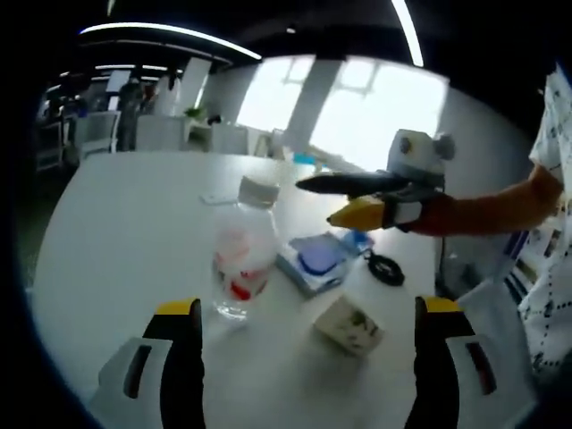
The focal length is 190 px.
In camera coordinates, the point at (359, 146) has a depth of 98 in.
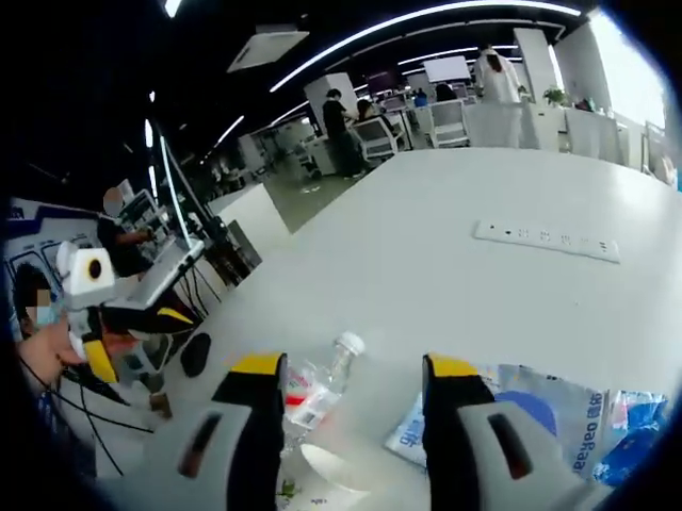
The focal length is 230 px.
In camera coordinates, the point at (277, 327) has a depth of 13 in.
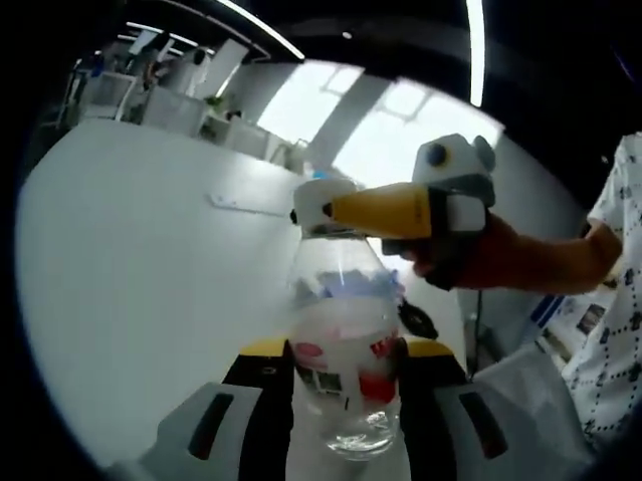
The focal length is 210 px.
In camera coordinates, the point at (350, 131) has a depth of 111 in.
